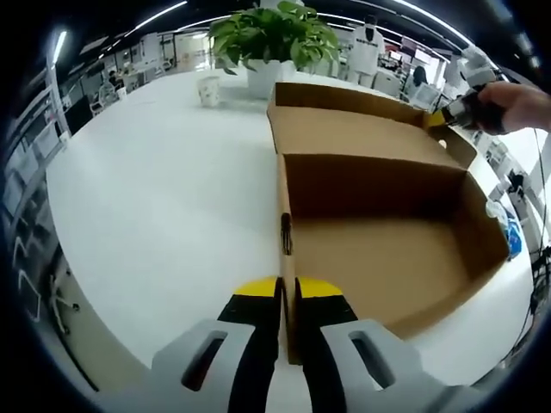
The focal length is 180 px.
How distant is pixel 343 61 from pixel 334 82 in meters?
2.407

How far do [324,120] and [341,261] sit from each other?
180mm

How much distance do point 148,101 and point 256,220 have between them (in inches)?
31.52

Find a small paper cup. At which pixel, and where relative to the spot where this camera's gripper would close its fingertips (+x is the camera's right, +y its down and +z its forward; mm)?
[209, 88], offset (-197, -354, 278)

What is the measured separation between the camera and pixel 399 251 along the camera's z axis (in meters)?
0.185

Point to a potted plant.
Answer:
[271, 39]

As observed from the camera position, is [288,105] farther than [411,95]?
No

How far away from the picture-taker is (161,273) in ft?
0.519

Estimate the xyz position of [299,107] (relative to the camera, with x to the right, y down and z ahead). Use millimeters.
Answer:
(25, -141, 256)

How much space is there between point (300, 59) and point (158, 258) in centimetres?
43.5

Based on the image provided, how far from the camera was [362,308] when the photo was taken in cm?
14.1

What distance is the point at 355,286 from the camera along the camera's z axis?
0.523 feet

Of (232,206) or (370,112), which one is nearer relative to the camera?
(232,206)

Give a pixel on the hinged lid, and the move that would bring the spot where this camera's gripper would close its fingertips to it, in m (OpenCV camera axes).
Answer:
(362, 129), offset (0.109, -0.145, 0.094)

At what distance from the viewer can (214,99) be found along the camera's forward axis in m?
0.434

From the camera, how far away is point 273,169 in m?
0.276

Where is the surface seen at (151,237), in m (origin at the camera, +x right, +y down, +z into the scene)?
(-0.166, 0.048, 0.185)

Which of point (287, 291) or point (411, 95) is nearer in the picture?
point (287, 291)

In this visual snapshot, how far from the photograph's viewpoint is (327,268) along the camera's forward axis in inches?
6.89

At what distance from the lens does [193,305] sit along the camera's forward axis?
143 millimetres
